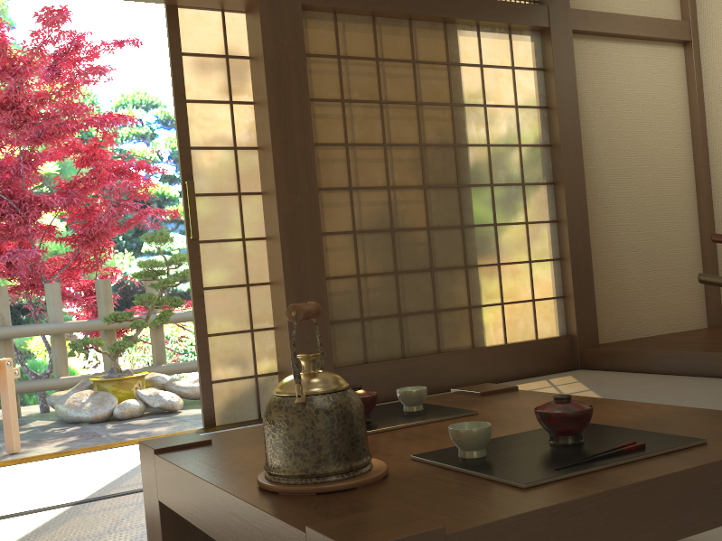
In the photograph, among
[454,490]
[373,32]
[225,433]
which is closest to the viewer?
[454,490]

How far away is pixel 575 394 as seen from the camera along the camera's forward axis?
13.8 ft

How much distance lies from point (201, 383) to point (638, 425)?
9.76 feet

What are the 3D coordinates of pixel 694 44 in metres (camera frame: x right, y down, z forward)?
(2.41, -1.63, 5.98)

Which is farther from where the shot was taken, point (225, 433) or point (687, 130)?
point (687, 130)

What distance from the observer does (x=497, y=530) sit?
1021 mm

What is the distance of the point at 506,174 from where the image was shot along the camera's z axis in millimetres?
5160

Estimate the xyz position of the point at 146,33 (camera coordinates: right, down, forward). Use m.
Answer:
(-2.78, -3.07, 10.42)

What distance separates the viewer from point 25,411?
724cm

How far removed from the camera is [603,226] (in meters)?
5.53

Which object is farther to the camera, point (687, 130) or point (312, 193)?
point (687, 130)

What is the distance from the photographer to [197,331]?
4181mm

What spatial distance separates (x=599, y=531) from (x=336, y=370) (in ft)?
11.0

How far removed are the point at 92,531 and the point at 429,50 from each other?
3.56 m

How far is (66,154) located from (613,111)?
17.2ft

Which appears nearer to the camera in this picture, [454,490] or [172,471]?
[454,490]

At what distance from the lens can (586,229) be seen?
17.5 feet

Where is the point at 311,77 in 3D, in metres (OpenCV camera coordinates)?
(-0.28, -1.08, 4.51)

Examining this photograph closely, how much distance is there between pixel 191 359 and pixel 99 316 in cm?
399

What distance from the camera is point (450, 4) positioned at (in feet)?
16.1

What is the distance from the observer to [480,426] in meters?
1.41

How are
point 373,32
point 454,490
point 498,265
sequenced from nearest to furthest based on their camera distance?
point 454,490, point 373,32, point 498,265

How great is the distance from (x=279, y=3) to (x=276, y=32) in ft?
0.53
